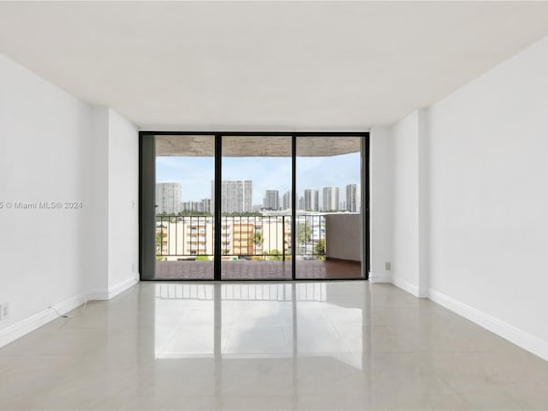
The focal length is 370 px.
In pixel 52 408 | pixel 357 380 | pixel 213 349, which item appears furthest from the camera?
pixel 213 349

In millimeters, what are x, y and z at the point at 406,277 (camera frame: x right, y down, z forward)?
(1808, 980, 5050)

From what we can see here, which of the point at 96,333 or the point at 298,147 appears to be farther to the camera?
the point at 298,147

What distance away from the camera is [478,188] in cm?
355

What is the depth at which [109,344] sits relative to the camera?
298 centimetres

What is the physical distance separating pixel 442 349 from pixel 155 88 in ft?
11.6

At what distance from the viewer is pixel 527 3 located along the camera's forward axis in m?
2.24

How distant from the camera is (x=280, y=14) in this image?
2.33m

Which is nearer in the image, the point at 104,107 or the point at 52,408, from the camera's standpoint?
the point at 52,408

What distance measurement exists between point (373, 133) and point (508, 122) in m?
2.55

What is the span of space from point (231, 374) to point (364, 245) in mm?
3766

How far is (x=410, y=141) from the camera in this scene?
4890 mm

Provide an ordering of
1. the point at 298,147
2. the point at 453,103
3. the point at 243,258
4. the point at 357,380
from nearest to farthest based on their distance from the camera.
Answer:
1. the point at 357,380
2. the point at 453,103
3. the point at 298,147
4. the point at 243,258

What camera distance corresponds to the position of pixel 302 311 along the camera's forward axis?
13.0 feet

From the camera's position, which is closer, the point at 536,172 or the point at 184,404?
the point at 184,404

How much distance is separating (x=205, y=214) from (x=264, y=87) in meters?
2.68

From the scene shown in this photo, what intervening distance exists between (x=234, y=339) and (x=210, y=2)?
8.29 ft

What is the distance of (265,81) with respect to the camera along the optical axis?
11.6ft

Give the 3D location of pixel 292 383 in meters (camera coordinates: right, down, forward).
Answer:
(0.12, 1.13, 2.35)

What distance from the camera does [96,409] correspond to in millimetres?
2021

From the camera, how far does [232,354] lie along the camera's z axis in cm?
279

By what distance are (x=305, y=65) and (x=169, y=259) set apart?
475 cm

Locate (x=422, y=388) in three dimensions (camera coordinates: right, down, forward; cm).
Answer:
(92, 113, 229)
